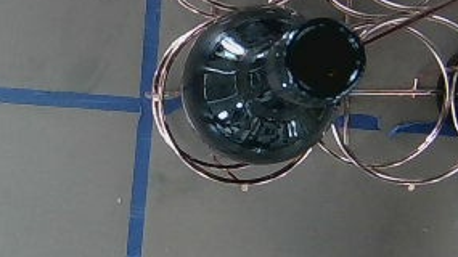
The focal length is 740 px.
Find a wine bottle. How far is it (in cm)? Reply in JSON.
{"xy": [272, 71], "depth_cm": 24.8}
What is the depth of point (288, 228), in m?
0.50
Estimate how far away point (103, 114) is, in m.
0.49
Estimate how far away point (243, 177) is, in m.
0.49
